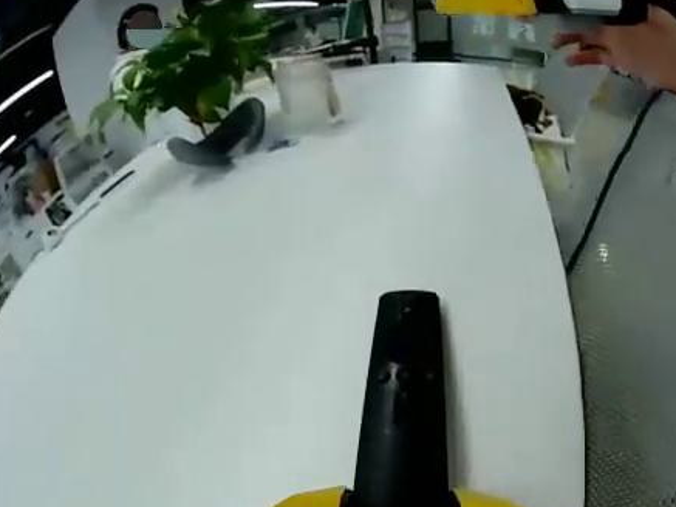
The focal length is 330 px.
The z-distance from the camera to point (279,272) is 264 millimetres.
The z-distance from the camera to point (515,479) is 108 millimetres.
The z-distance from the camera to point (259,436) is 160 millimetres.
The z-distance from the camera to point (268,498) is 131 millimetres.
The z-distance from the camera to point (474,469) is 119 millimetres.
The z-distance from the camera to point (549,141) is 817 millimetres.
